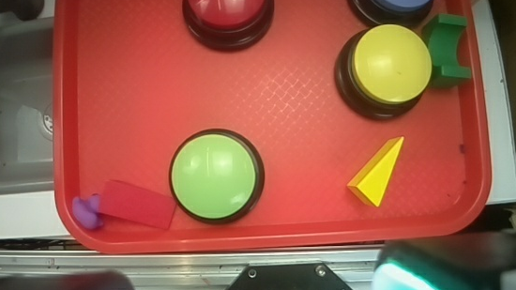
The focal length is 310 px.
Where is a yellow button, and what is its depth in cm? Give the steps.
Location: (391, 57)
Edge pixels: (391, 24), (391, 103)
Span in pixels = 103 − 24 = 79 px
True span ≈ 7.0 cm
Distance = focal length × true span / span in pixels = 310 × 7.0 / 79 = 27.5 cm
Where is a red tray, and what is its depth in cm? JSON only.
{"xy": [139, 86], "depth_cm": 29.5}
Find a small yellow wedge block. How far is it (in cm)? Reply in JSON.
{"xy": [368, 185], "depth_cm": 26.5}
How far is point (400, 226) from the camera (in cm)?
28.4
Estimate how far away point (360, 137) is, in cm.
29.8
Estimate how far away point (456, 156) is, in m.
0.300
